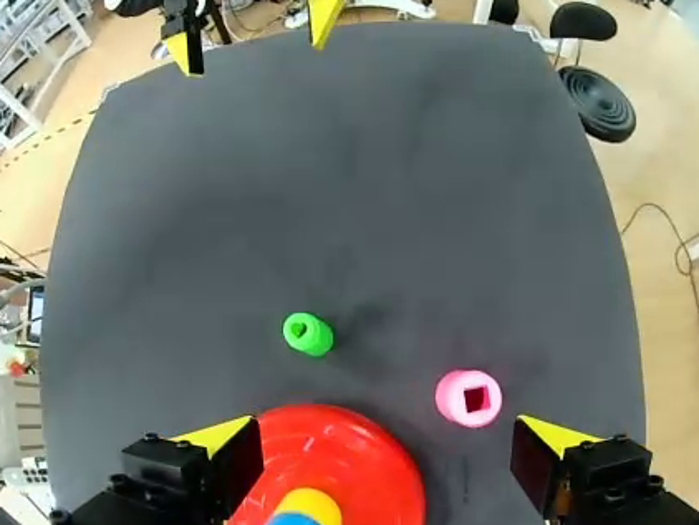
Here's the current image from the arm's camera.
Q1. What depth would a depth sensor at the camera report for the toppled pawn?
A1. There isn't a toppled pawn in this view.

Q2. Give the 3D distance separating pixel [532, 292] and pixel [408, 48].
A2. roughly 33.0 cm

